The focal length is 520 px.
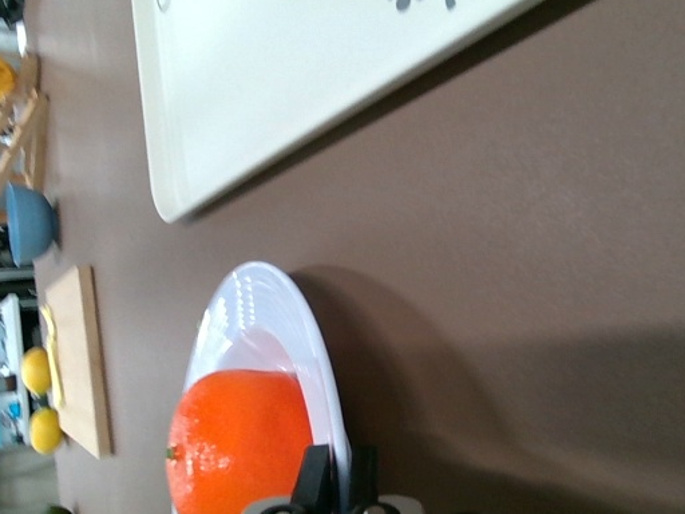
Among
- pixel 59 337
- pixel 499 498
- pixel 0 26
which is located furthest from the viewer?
pixel 0 26

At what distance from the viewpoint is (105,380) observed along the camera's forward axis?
648 millimetres

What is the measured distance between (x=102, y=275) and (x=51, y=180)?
14.86 inches

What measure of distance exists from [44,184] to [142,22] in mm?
671

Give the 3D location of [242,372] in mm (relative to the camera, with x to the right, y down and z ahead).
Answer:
(-40, 47, 209)

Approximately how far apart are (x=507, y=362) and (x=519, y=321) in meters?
0.01

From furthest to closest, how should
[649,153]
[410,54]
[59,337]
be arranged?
[59,337] > [410,54] > [649,153]

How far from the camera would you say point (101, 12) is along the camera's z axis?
0.56 m

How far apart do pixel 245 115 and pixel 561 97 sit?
190 millimetres

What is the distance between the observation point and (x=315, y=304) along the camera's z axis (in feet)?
0.82

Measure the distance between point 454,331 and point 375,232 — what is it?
5.5 centimetres

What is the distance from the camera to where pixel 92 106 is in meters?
0.61

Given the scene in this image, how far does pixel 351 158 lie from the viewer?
221mm

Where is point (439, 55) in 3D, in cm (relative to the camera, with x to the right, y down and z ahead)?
(3.2, -6.6, 17.1)

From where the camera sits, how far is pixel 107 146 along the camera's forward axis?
568 mm

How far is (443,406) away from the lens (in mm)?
183

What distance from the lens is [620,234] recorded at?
12.9cm

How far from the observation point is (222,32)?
309 millimetres

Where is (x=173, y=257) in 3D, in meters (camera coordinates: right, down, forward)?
(-0.132, 0.001, 0.414)

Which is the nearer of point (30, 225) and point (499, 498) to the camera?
point (499, 498)

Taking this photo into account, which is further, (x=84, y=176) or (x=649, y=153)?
(x=84, y=176)

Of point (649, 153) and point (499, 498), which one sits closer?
point (649, 153)

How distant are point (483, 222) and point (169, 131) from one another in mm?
295
